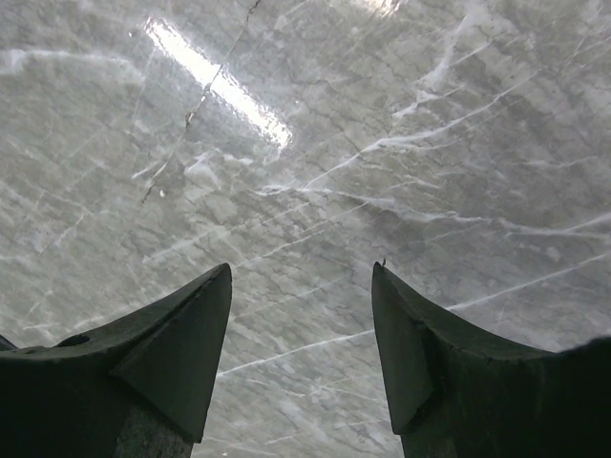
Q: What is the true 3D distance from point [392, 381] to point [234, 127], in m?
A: ~0.160 meters
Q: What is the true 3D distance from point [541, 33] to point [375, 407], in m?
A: ~0.245 meters
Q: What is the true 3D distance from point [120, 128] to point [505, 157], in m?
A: ~0.221 meters
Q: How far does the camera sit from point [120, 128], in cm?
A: ~23.2 centimeters
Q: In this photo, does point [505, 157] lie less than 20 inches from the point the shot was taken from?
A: yep
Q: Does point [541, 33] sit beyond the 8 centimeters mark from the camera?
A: yep
